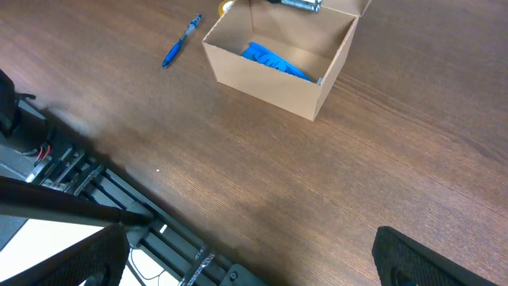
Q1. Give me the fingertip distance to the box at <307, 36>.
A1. The box at <307, 36> is 43.4 cm away.

